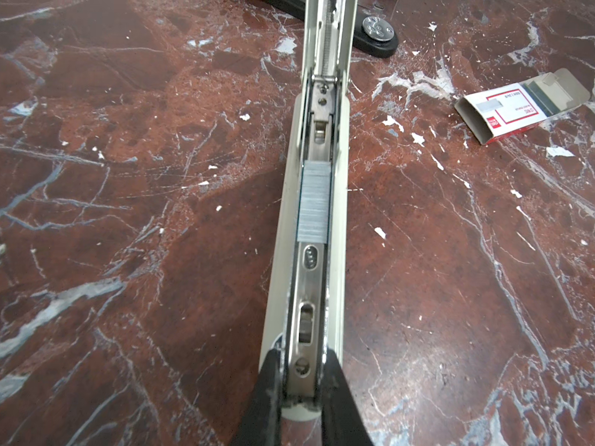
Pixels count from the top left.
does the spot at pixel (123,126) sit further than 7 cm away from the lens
yes
